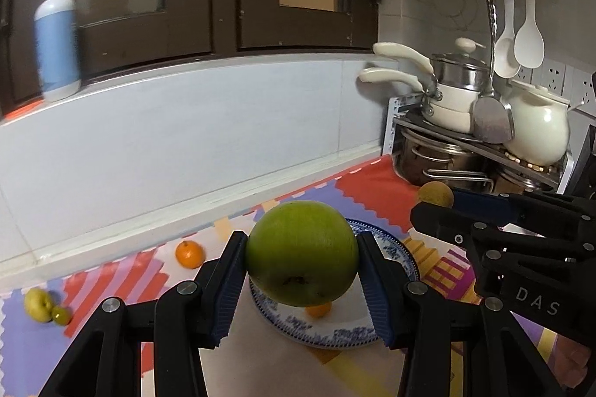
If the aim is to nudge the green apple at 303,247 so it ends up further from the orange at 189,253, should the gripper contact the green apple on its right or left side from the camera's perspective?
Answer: left
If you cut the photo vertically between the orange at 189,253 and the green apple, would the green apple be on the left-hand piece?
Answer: no
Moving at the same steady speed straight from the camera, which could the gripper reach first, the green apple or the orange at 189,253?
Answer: the green apple
